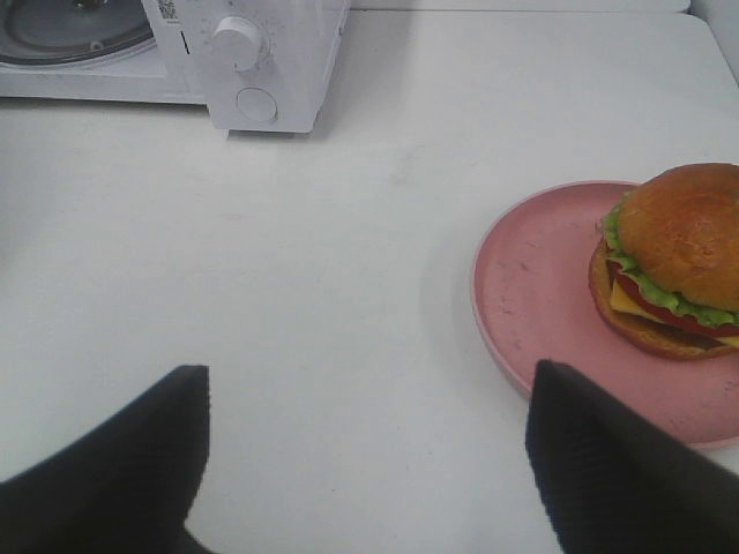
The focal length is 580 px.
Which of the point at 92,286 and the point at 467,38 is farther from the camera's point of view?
the point at 467,38

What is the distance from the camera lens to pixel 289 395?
37.7 centimetres

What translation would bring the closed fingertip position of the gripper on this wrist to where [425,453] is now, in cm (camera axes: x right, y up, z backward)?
(3.4, -8.9, -22.8)

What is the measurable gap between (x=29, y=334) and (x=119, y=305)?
0.206 ft

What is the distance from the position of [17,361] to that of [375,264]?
0.259 metres

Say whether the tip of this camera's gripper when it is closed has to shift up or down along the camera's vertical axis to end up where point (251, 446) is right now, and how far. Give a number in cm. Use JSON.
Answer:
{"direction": "down", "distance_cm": 8.7}

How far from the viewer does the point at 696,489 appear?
0.073 metres

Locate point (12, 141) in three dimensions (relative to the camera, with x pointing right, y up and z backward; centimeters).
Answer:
(-33.6, 10.6, -54.9)

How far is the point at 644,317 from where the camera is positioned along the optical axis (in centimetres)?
36.2

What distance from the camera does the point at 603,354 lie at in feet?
1.253

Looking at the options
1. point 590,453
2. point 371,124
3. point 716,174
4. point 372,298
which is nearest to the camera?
point 590,453

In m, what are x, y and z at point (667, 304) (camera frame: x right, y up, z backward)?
(0.172, -0.029, -0.335)

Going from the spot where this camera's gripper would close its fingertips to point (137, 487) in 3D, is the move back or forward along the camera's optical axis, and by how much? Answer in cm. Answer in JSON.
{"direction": "back", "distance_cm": 3.5}

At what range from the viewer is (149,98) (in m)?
0.508

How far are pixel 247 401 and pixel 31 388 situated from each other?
14.7 centimetres

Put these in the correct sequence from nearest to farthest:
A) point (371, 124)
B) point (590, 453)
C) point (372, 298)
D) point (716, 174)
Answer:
point (590, 453), point (716, 174), point (372, 298), point (371, 124)

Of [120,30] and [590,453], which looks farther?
[120,30]

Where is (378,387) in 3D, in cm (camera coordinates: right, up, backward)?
(0.6, -8.7, -37.8)

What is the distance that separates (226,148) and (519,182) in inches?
10.34

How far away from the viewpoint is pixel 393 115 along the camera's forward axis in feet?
1.794

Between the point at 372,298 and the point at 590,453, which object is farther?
the point at 372,298

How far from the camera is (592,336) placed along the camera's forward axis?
0.391 meters

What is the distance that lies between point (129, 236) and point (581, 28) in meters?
0.505

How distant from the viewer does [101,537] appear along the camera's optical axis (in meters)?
0.073

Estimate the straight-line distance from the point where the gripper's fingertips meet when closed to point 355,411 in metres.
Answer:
0.257

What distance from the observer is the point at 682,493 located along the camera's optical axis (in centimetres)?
7.2

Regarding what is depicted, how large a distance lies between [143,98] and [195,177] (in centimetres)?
8.2
